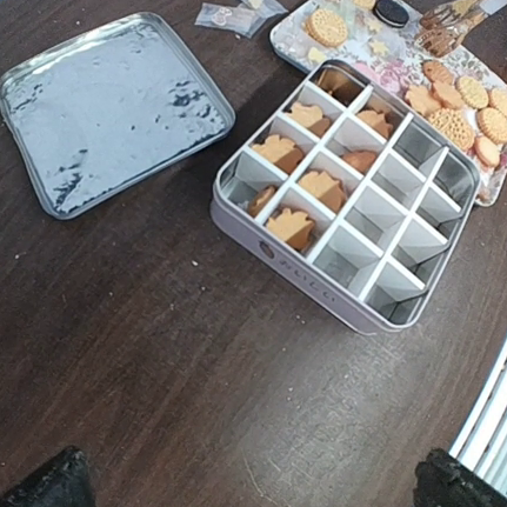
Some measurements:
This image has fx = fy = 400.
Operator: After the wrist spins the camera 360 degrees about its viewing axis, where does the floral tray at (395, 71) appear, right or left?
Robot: right
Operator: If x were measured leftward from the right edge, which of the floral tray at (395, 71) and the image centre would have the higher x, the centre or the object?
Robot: the centre
